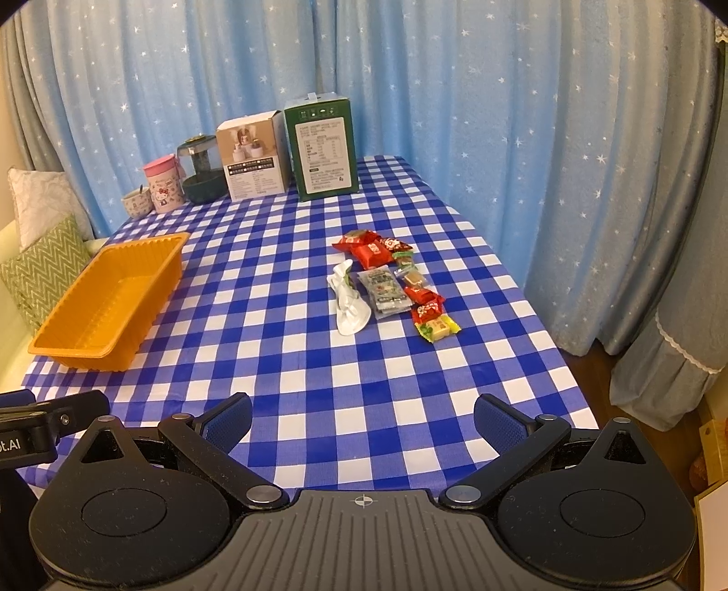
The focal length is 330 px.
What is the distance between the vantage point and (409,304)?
401mm

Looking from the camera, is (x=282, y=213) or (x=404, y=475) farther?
(x=282, y=213)

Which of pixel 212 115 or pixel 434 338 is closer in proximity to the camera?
pixel 434 338

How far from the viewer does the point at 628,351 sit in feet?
3.394

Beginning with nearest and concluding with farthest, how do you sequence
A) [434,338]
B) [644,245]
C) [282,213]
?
[434,338]
[282,213]
[644,245]

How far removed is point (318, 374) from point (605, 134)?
1005 millimetres

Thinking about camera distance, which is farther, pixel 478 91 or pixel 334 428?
pixel 478 91

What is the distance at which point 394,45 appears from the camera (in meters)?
0.703

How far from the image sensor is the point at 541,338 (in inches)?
13.97

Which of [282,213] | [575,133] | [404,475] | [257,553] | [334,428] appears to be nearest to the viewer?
[257,553]

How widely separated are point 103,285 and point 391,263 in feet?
1.698

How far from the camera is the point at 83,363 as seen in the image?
1.147 feet

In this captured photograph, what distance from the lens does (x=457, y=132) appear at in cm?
84.7

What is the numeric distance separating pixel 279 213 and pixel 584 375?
128.9 cm

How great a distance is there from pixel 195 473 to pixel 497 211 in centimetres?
109.6

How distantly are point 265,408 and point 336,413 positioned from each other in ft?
0.241

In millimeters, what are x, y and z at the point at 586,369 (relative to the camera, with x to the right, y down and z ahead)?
(937, 232, 1197)

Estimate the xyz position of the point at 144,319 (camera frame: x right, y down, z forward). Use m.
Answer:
(-0.303, 0.007, 0.402)

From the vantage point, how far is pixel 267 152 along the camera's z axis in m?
0.669

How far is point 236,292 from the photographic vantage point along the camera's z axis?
1.541ft

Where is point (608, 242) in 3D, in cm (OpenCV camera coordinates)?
(80.8, -24.0, 89.0)

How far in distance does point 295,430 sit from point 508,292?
0.310m

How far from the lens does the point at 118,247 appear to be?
50.1cm
